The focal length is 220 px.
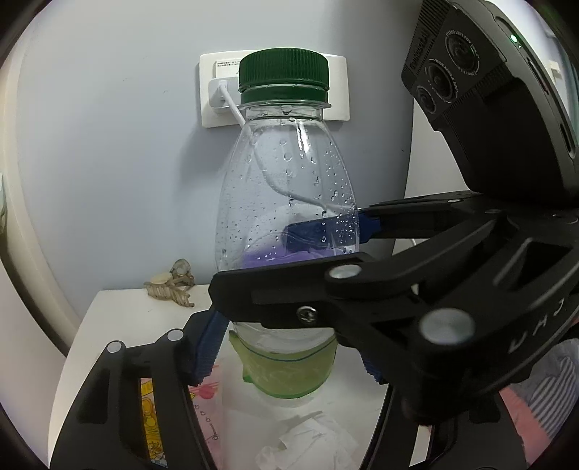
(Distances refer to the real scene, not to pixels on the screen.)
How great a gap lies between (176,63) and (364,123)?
14.63 inches

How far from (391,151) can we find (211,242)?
41.8 centimetres

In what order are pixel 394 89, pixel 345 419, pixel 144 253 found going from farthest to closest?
pixel 144 253 > pixel 394 89 > pixel 345 419

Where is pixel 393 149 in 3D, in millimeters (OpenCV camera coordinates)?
(225, -183, 407)

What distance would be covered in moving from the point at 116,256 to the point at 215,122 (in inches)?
14.09

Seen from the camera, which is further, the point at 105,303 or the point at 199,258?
the point at 199,258

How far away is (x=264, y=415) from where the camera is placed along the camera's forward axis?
0.592ft

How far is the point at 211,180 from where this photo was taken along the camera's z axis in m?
0.383

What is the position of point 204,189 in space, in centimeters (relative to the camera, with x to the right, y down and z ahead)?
(-15.2, -8.7, 38.5)

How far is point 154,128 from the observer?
0.314 m

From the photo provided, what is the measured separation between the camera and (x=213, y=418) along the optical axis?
0.169 meters

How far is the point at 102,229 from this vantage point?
0.359 metres

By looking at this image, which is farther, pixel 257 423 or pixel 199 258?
pixel 199 258

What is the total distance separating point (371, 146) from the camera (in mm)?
395

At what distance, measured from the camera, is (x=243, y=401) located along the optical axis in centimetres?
19.3

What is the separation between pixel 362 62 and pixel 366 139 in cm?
16.1

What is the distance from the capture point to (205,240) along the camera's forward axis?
423 millimetres

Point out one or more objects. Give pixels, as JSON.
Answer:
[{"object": "green-capped bottle", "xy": [286, 203]}]
